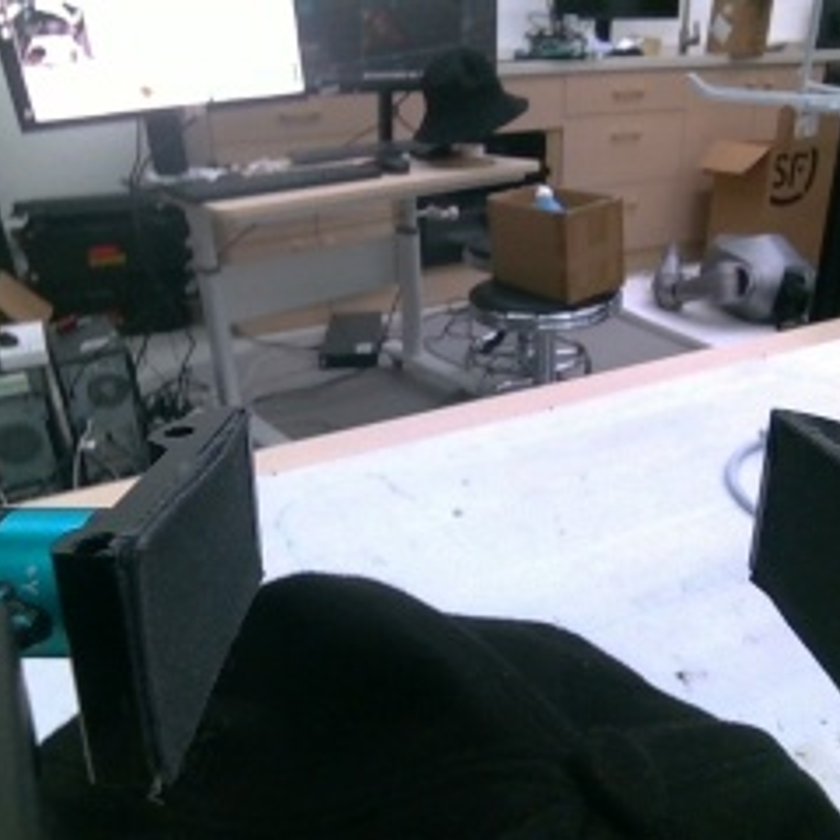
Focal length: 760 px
Prompt: The black fabric at 411,722 doesn't move, so does the black cap at 474,106 have to travel farther from the camera or closer to the camera to get to it?
A) farther
B) closer
Response: B)

Prompt: In this photo, which way must the black cap at 474,106 travel vertically to reach the black fabric at 411,722: up or down?
A) up
B) down
Response: B)

Prompt: Does the black cap at 474,106 measure over 17in across?
A) Yes
B) No
Response: B)

